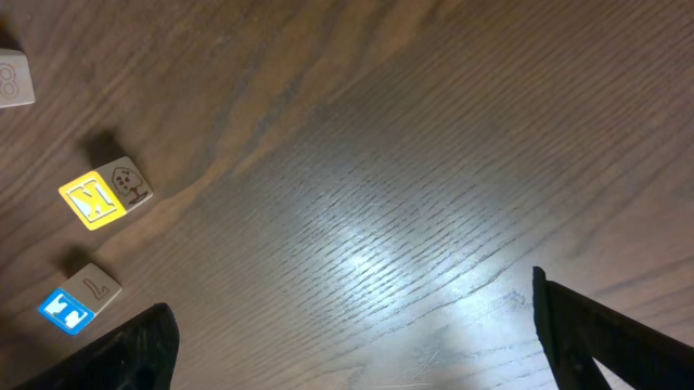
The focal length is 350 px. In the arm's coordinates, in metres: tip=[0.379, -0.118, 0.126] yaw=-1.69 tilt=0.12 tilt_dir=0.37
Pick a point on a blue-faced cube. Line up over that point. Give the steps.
Blue-faced cube: pixel (85, 294)
Going straight down, the gripper lands at: (356, 179)
Gap right in the picture ≈ -0.185 m
Gap up in the picture ≈ -0.081 m
Picture right, in the arm's axes = (cos(yaw), sin(yaw)) = (cos(-1.69), sin(-1.69)) = (-0.119, -0.993)
Picture up, in the arm's axes = (-sin(yaw), cos(yaw)) = (0.993, -0.119)
Move = gap right * picture right + gap up * picture up = -0.185 * (-0.119, -0.993) + (-0.081) * (0.993, -0.119) = (-0.058, 0.193) m
Target = tip + move = (0.379, -0.118) + (-0.058, 0.193) = (0.321, 0.075) m
Distance to move = sqrt((-0.058)^2 + 0.193^2) = 0.202 m
Lined up to begin with (within 0.02 m)? 0.202 >= 0.02, so no
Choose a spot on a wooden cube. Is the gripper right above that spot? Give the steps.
Wooden cube: pixel (110, 191)
Going straight down, the gripper lands at: (356, 179)
Gap right in the picture ≈ -0.141 m
Gap up in the picture ≈ -0.001 m
Picture right, in the arm's axes = (cos(yaw), sin(yaw)) = (cos(-1.69), sin(-1.69)) = (-0.119, -0.993)
Picture up, in the arm's axes = (-sin(yaw), cos(yaw)) = (0.993, -0.119)
Move = gap right * picture right + gap up * picture up = -0.141 * (-0.119, -0.993) + (-0.001) * (0.993, -0.119) = (0.016, 0.140) m
Target = tip + move = (0.379, -0.118) + (0.016, 0.140) = (0.395, 0.022) m
Distance to move = sqrt(0.016^2 + 0.140^2) = 0.141 m
Lined up (within 0.02 m)? 0.141 >= 0.02, so no
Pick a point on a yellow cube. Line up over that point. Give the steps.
Yellow cube: pixel (88, 194)
Going straight down, the gripper lands at: (356, 179)
Gap right in the picture ≈ -0.155 m
Gap up in the picture ≈ -0.002 m
Picture right, in the arm's axes = (cos(yaw), sin(yaw)) = (cos(-1.69), sin(-1.69)) = (-0.119, -0.993)
Picture up, in the arm's axes = (-sin(yaw), cos(yaw)) = (0.993, -0.119)
Move = gap right * picture right + gap up * picture up = -0.155 * (-0.119, -0.993) + (-0.002) * (0.993, -0.119) = (0.016, 0.154) m
Target = tip + move = (0.379, -0.118) + (0.016, 0.154) = (0.395, 0.036) m
Distance to move = sqrt(0.016^2 + 0.154^2) = 0.155 m
Lined up to begin with (within 0.02 m)? 0.155 >= 0.02, so no
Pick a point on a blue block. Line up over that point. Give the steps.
Blue block: pixel (61, 309)
Going straight down, the gripper lands at: (356, 179)
Gap right in the picture ≈ -0.198 m
Gap up in the picture ≈ -0.088 m
Picture right, in the arm's axes = (cos(yaw), sin(yaw)) = (cos(-1.69), sin(-1.69)) = (-0.119, -0.993)
Picture up, in the arm's axes = (-sin(yaw), cos(yaw)) = (0.993, -0.119)
Move = gap right * picture right + gap up * picture up = -0.198 * (-0.119, -0.993) + (-0.088) * (0.993, -0.119) = (-0.064, 0.207) m
Target = tip + move = (0.379, -0.118) + (-0.064, 0.207) = (0.315, 0.089) m
Distance to move = sqrt((-0.064)^2 + 0.207^2) = 0.217 m
Lined up to begin with (within 0.02 m)? 0.217 >= 0.02, so no
